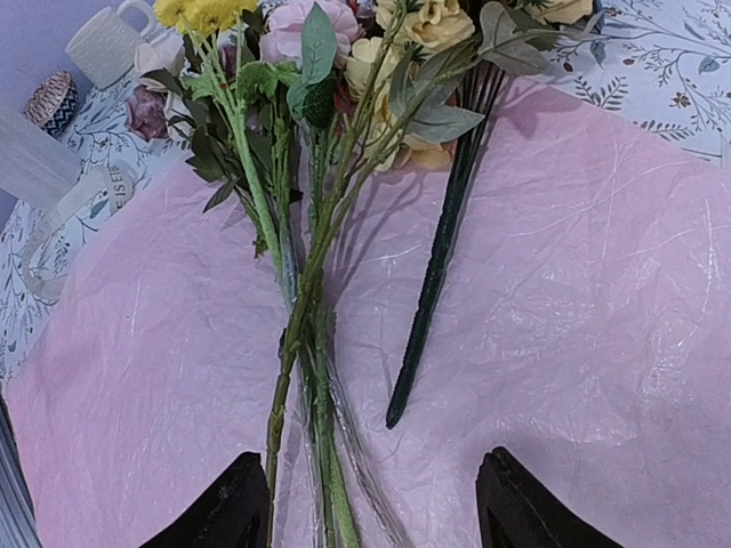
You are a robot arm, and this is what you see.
What's the lateral misalignment of the green leaf @ (318,33) relative to the jaws? Answer in inches.
Answer: 1.2 inches to the left, more or less.
camera image wise should i go up or down to be aiming at the green leaf @ (318,33)
Answer: Up, as the camera sees it.
Give the depth of the green leaf @ (318,33) relative to the camera. Answer in inches.
Answer: The camera is 8.0 inches from the green leaf @ (318,33).
